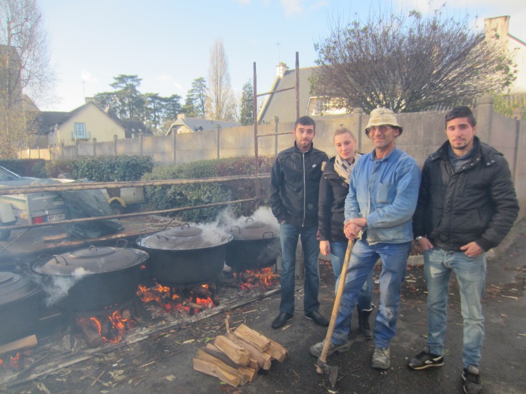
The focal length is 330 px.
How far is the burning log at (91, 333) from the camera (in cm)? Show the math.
Endpoints: (82, 318), (97, 347)
Physical size ≈ 32.6 cm
Size in pixels = √((97 - 82)² + (347 - 318)²) = 33 px
Distance = focal length · physical size / size in pixels = 330 · 32.6 / 33 = 326.0 cm
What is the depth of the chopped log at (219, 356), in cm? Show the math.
Endpoints: (202, 346), (238, 366)
Physical size ≈ 36.3 cm
Size in pixels = √((238 - 202)² + (366 - 346)²) = 41 px
Distance = focal length · physical size / size in pixels = 330 · 36.3 / 41 = 292.2 cm
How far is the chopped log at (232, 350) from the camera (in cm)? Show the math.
Endpoints: (214, 339), (249, 362)
Physical size ≈ 35.6 cm
Size in pixels = √((249 - 214)² + (362 - 339)²) = 42 px
Distance = focal length · physical size / size in pixels = 330 · 35.6 / 42 = 279.7 cm
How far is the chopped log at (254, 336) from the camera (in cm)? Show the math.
Endpoints: (236, 328), (269, 347)
Physical size ≈ 35.6 cm
Size in pixels = √((269 - 236)² + (347 - 328)²) = 38 px
Distance = focal length · physical size / size in pixels = 330 · 35.6 / 38 = 309.2 cm
